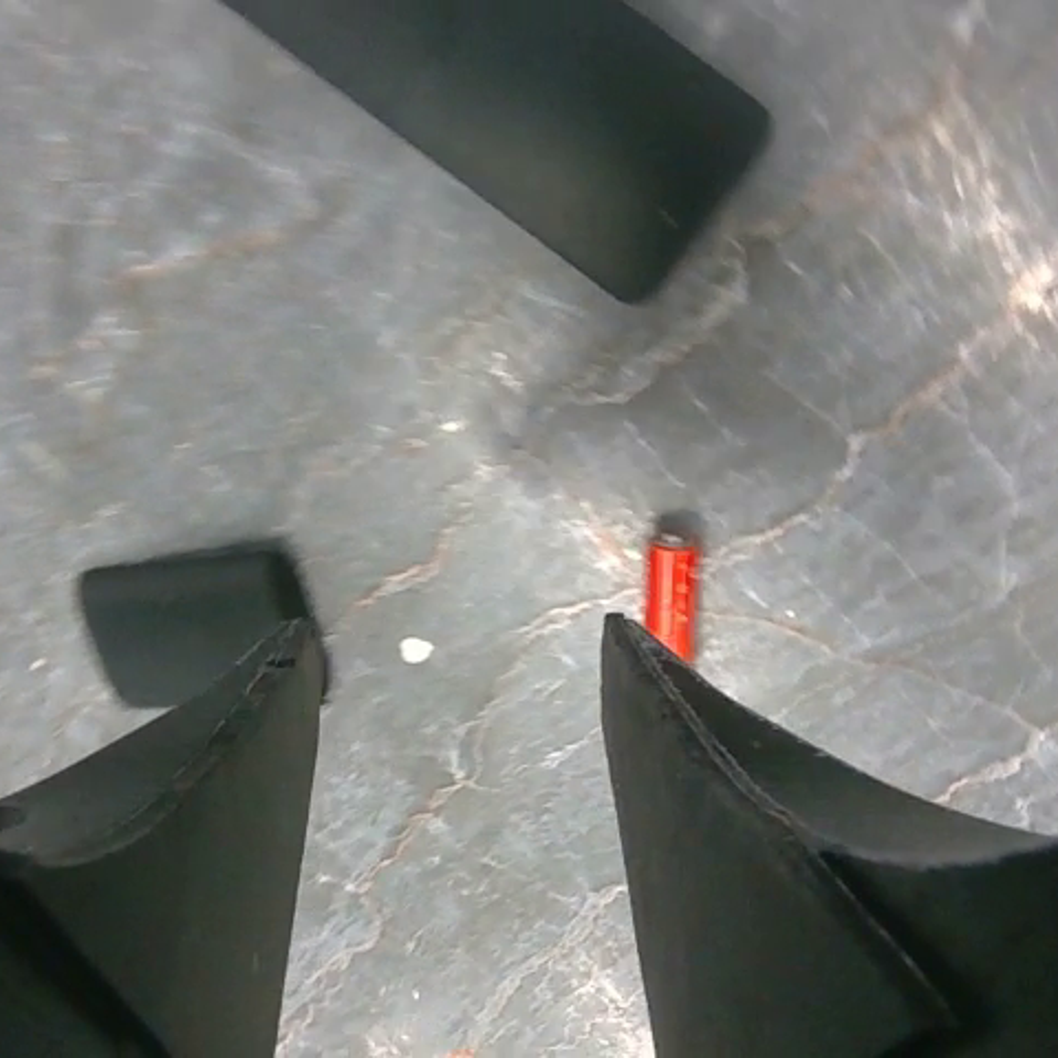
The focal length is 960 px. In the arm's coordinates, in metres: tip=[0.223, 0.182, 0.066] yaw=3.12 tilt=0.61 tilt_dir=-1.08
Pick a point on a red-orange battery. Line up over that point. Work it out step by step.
Red-orange battery: pixel (671, 600)
Going straight down, the gripper lands at: (550, 523)
Error right in the image ≈ 0.027 m
Error up in the image ≈ -0.010 m
Image right, in the arm's axes = (cos(yaw), sin(yaw)) = (cos(3.12), sin(3.12)) = (-1.000, 0.022)
Image up, in the arm's axes = (-sin(yaw), cos(yaw)) = (-0.022, -1.000)
Move = error right * image right + error up * image up = 0.027 * (-1.000, 0.022) + (-0.010) * (-0.022, -1.000) = (-0.027, 0.011) m
New position = tip + move = (0.223, 0.182) + (-0.027, 0.011) = (0.196, 0.193) m
Length of the move = sqrt((-0.027)^2 + 0.011^2) = 0.029 m
Lined up before the move (within 0.02 m)? 0.029 >= 0.02, so no
